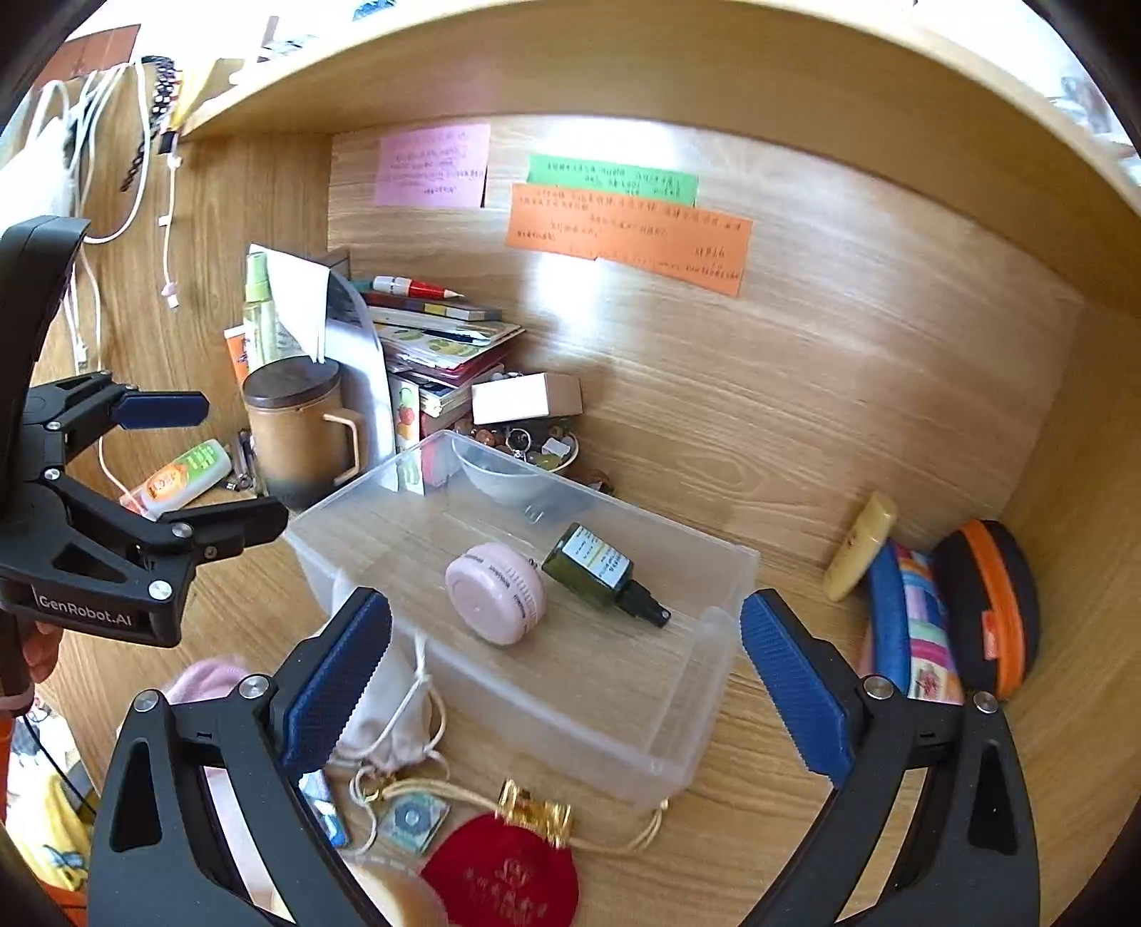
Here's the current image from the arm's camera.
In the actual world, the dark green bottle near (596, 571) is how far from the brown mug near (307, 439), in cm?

about 24.7 centimeters

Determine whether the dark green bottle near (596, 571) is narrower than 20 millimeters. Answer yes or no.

no

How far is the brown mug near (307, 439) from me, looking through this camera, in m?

about 0.311 meters

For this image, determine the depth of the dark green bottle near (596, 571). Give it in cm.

about 27.9 centimeters

